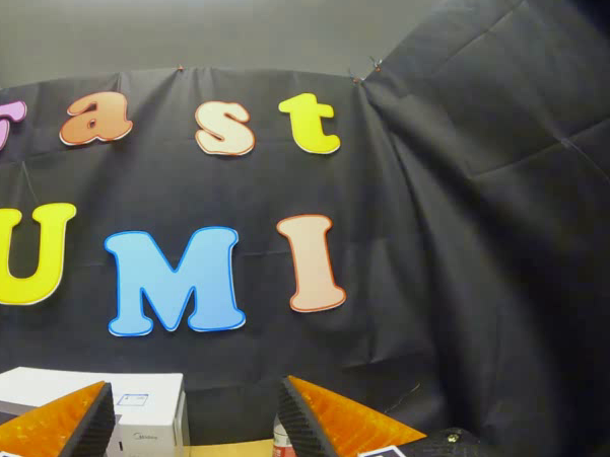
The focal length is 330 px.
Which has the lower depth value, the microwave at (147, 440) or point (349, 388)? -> microwave at (147, 440)
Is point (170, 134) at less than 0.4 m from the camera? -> no
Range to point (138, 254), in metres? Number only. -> 0.737
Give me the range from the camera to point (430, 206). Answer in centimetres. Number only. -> 92.2
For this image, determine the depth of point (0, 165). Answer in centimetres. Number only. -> 62.9
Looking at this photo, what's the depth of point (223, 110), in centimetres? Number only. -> 96.4
